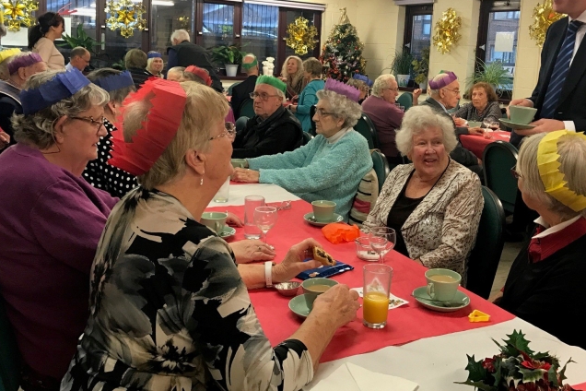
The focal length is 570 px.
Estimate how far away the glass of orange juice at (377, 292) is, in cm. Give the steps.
Opposite edges: (378, 263), (376, 329)
Physical size ≈ 18.1 cm
Apparent size = √((378 - 376)² + (329 - 263)²) = 66 px
Depth = focal length · physical size / apparent size = 570 · 18.1 / 66 = 156.3 cm
